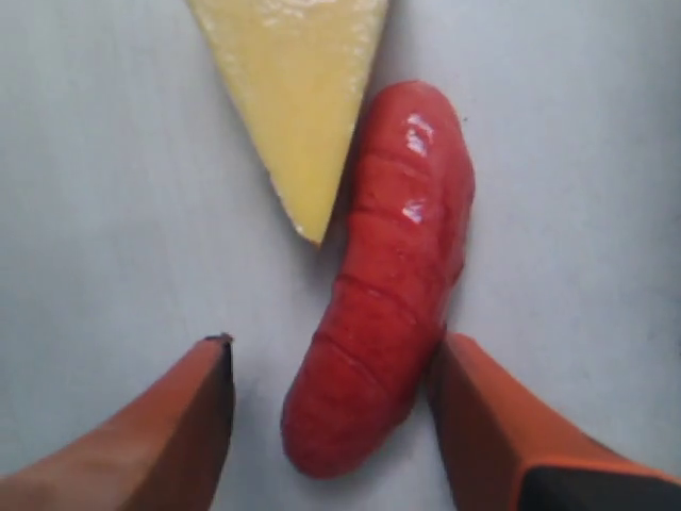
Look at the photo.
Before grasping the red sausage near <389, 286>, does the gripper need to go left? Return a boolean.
false

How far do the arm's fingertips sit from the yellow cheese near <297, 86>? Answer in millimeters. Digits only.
64

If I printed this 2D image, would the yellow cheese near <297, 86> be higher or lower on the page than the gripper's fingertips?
higher

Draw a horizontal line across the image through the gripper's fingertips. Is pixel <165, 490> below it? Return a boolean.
true

